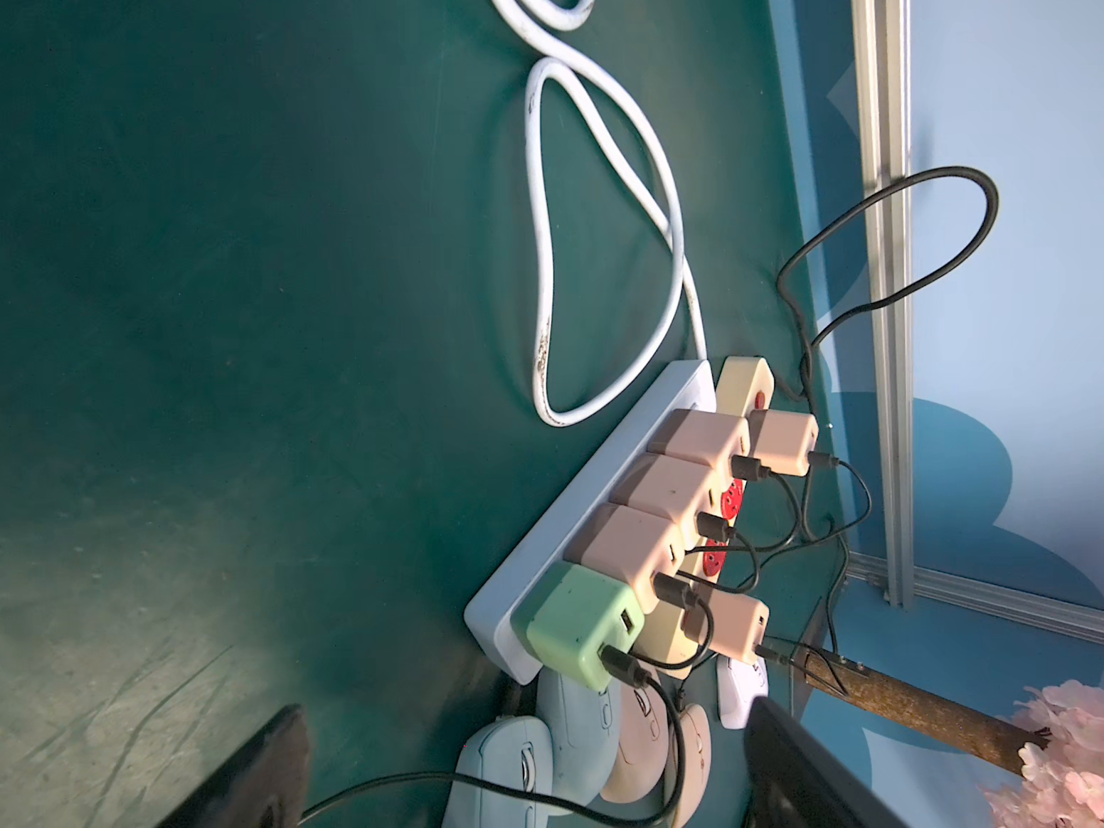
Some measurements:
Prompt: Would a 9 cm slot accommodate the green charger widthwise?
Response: yes

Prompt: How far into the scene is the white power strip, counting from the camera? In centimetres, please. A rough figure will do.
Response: around 27 cm

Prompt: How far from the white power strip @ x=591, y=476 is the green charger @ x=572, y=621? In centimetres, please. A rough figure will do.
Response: around 8 cm

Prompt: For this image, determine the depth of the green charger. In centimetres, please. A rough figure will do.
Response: around 20 cm

